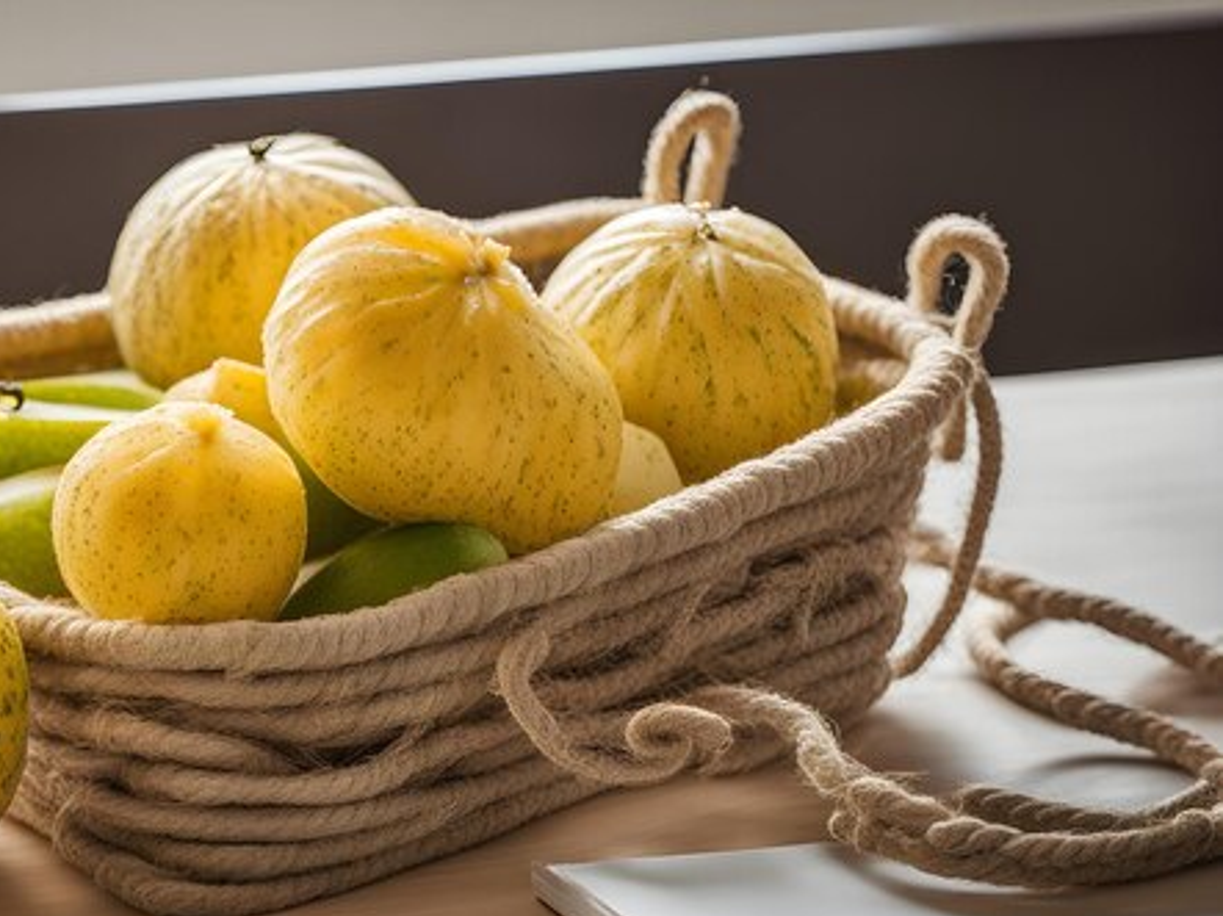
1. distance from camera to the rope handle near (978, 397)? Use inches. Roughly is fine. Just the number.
59
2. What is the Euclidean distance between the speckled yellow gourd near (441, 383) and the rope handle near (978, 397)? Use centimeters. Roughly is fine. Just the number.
26
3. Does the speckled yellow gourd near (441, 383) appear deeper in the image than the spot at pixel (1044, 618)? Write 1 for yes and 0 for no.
0
